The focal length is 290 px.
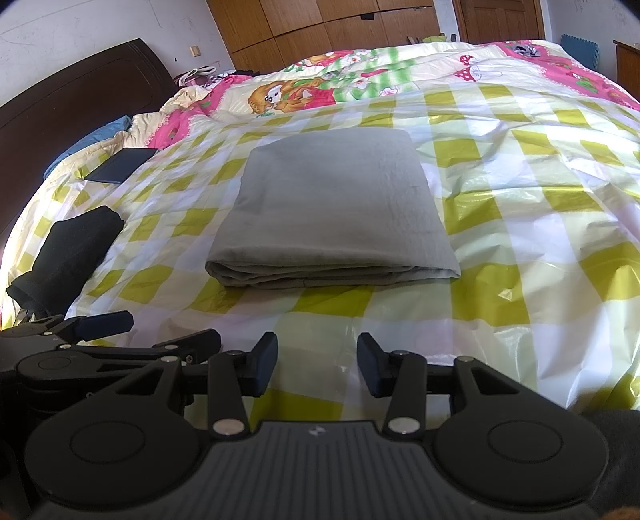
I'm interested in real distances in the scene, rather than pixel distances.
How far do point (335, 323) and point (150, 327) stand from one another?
0.578 ft

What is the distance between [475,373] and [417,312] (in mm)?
101

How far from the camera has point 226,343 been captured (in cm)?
20.0

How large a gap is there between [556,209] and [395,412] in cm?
26.3

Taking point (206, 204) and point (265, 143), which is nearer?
point (206, 204)

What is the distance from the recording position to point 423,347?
156 millimetres

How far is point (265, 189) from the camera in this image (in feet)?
0.988

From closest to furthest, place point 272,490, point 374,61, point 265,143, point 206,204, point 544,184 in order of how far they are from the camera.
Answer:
point 272,490
point 544,184
point 206,204
point 265,143
point 374,61

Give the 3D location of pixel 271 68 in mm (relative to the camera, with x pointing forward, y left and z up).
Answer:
(2037, 348, 1630)

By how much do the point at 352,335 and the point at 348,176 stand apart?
17.8 centimetres

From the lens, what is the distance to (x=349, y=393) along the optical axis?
15.1 centimetres

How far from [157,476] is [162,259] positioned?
0.331m

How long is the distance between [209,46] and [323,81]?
181.8cm

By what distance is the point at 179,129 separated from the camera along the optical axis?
83.1 cm

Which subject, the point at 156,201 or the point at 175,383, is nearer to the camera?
the point at 175,383

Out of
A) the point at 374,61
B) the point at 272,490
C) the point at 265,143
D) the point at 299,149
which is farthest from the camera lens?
the point at 374,61

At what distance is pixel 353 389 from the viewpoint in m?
0.152

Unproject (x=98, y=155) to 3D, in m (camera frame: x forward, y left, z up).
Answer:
(0.734, 0.700, 0.365)

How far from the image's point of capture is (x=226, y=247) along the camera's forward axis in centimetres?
21.8

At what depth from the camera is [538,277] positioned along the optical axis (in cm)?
16.5

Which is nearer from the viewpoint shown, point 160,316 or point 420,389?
point 420,389

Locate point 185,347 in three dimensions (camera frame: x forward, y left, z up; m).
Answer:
(0.147, 0.069, -0.043)

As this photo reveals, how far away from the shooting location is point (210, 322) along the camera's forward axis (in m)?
0.224
